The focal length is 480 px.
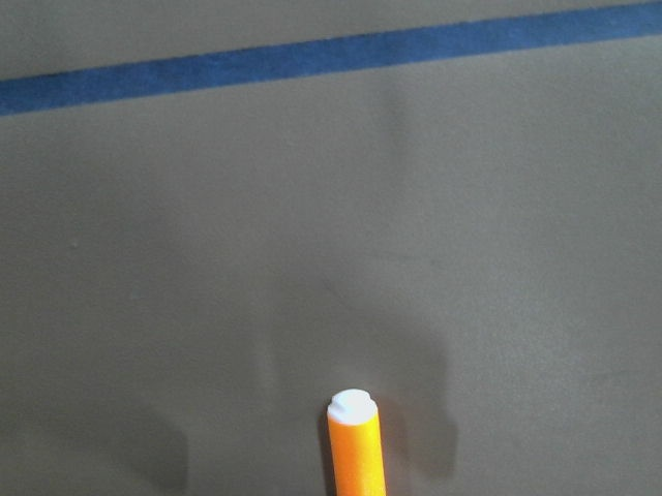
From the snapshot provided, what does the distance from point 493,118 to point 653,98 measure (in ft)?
0.171

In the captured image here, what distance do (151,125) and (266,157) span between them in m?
0.036

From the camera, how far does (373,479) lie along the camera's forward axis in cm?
15.2

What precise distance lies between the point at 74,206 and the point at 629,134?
17.5cm

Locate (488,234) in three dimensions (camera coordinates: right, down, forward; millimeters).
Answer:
(51, -5, 155)

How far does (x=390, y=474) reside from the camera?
16.4 centimetres

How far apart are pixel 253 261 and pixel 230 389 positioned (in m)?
0.043

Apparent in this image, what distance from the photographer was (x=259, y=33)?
143 millimetres

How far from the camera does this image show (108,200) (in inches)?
5.79

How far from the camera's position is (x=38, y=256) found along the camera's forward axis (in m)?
0.148

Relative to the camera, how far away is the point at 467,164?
152 millimetres

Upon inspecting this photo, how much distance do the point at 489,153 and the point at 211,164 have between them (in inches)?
3.42

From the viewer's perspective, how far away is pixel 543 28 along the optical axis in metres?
0.148

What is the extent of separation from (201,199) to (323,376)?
0.069m

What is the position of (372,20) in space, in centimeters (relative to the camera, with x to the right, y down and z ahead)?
(1.2, -6.9, 14.5)

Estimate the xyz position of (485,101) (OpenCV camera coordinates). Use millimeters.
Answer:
(48, -46, 150)

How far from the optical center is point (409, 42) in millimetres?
146

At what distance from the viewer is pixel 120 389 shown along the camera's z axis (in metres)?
0.155
